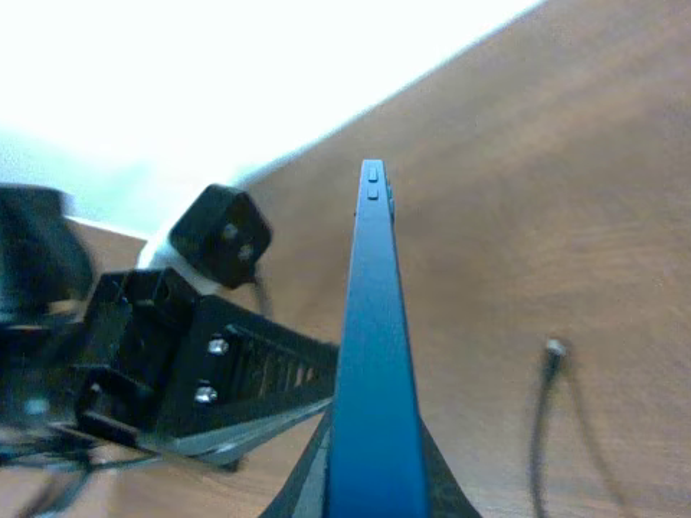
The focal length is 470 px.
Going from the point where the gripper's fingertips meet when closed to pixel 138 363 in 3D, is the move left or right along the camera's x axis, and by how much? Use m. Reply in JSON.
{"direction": "left", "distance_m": 0.089}

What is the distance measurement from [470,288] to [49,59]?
47.5 cm

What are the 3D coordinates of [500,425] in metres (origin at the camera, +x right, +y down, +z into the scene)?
(0.106, 0.114, 0.311)

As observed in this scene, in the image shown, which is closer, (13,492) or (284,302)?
(284,302)

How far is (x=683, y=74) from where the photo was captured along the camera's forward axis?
273mm

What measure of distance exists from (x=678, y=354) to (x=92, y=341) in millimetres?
285

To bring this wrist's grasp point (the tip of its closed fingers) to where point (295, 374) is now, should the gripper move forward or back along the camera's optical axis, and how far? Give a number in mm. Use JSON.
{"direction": "forward", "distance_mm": 110}

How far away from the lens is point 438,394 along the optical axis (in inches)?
14.02

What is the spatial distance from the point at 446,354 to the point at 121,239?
0.80m

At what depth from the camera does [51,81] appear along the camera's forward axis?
0.53 meters

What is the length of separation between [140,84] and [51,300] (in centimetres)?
37.0

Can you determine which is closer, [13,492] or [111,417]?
[111,417]

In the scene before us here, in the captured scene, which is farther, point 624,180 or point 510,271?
point 510,271

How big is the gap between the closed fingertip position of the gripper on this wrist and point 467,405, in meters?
0.26

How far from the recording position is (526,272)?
0.32 meters

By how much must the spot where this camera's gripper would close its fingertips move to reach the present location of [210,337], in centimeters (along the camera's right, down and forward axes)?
(-6.6, 0.0, 11.4)

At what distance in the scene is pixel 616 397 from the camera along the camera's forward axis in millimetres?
259

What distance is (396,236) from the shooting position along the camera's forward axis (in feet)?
1.43

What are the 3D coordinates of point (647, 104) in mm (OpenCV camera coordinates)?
(196, -101, 286)

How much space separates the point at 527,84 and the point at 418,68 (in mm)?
134

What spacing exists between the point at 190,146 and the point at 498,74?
416 millimetres

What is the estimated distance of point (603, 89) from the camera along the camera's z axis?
0.31m

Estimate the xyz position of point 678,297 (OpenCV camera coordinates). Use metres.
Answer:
(0.187, 0.021, 0.247)

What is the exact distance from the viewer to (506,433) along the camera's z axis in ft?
1.01

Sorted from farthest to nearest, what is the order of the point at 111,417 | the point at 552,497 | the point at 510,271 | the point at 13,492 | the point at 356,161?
1. the point at 13,492
2. the point at 356,161
3. the point at 510,271
4. the point at 552,497
5. the point at 111,417

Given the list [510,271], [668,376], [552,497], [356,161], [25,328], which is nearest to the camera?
[25,328]

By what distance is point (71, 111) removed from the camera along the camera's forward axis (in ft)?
1.90
